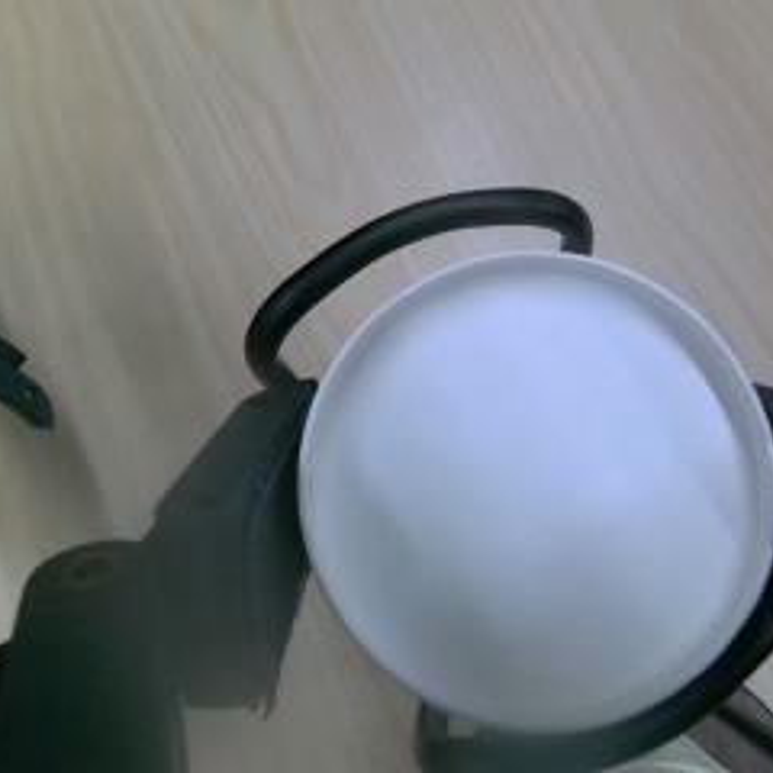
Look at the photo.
I'm about to grab the white paper cup at pixel x=539, y=458. How wide is it? No need to be exact. Reply in plain English.
Answer: I'd put it at 0.05 metres.
distance camera the white paper cup at pixel x=539, y=458
No need to be exact. Reply in plain English.
Answer: Somewhere near 0.08 metres.
